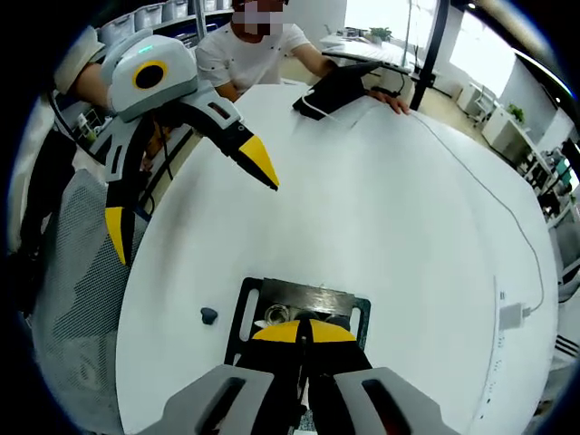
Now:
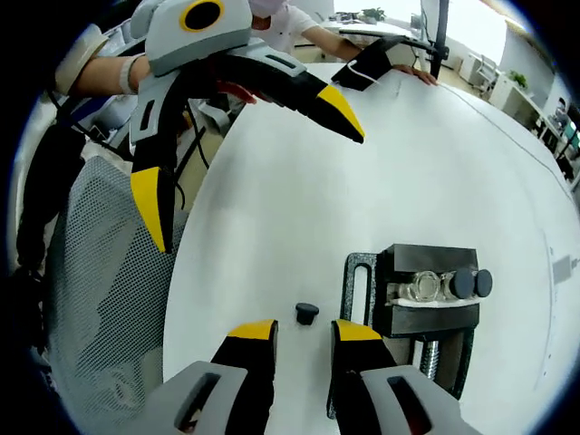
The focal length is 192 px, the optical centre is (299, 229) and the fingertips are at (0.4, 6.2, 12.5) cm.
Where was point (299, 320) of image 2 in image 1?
[203, 321]
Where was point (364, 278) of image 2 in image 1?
[256, 298]
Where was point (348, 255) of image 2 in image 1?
[245, 278]
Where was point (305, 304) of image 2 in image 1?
[208, 309]
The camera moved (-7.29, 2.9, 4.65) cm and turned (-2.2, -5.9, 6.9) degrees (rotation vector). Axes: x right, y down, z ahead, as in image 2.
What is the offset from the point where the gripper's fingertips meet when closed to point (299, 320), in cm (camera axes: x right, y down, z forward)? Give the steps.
Same point in image 1: (203, 321)
Lens distortion: too large to triangulate
Depth by eye: about 13.8 cm
Right of the camera: about 0.0 cm
Down from the camera: about 7.1 cm
From the fingertips = (right, down, depth) - fingertips = (0.0, 7.1, 13.8) - (0.4, 6.2, 12.5) = (-0.4, 0.9, 1.3) cm
Is that point where the fingertips would close? maybe
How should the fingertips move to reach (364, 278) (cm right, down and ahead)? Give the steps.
Same point in image 1: (256, 298)
Lens distortion: too large to triangulate
Depth by eye: about 15.2 cm
Right of the camera: about 5.5 cm
Down from the camera: about 4.1 cm
From the fingertips = (right, down, depth) - fingertips = (5.5, 4.1, 15.2) - (0.4, 6.2, 12.5) = (5.1, -2.1, 2.7) cm
Is that point where the fingertips would close? no
